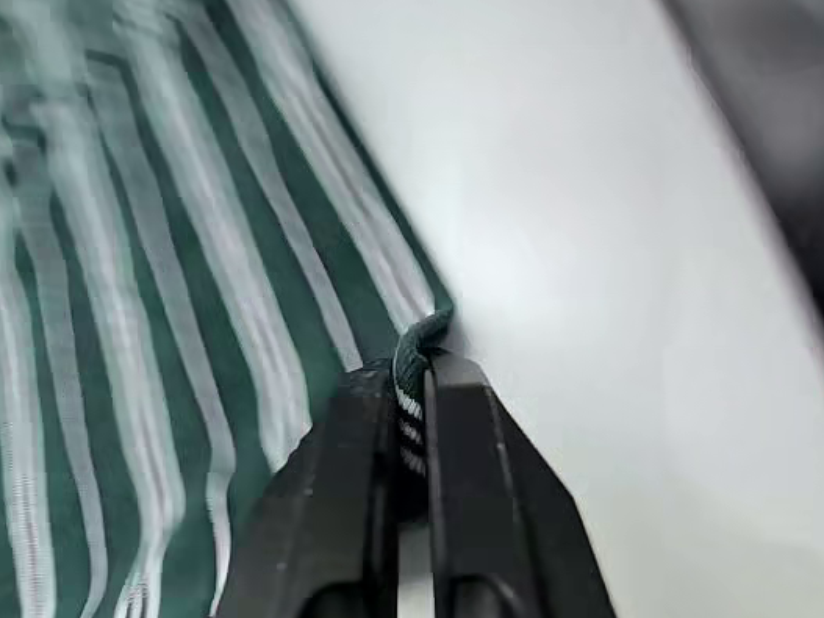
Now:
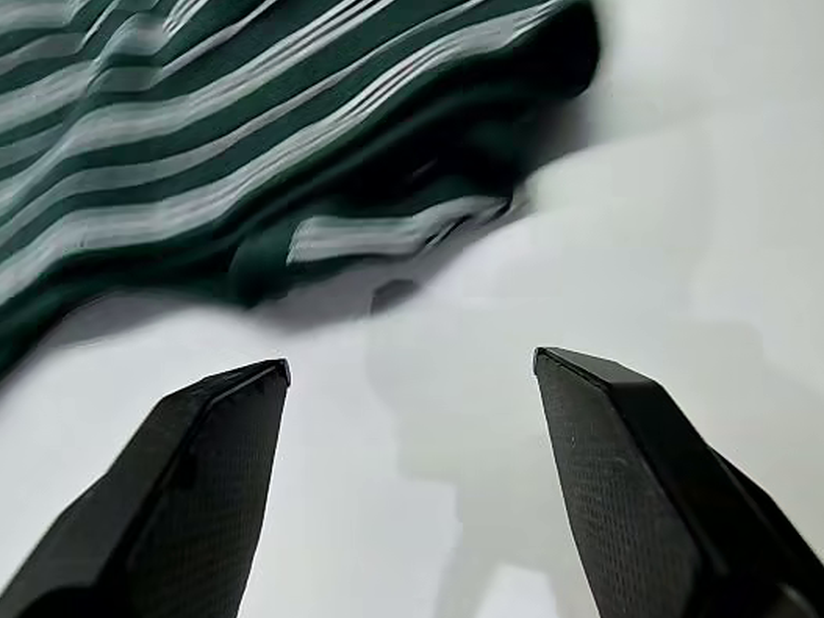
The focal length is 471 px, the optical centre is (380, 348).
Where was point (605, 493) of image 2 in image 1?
on the gripper
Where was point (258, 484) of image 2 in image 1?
on the gripper
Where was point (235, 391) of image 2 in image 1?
on the gripper
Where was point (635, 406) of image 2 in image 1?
on the gripper
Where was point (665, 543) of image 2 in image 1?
on the gripper
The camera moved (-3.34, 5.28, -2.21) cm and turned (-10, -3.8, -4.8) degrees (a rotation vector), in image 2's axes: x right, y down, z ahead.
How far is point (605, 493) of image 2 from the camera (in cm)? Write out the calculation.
In image 1: it moves with the camera, so can't triangulate
Depth: about 7.1 cm
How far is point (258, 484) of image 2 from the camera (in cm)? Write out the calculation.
In image 1: it moves with the camera, so can't triangulate
Depth: about 8.8 cm
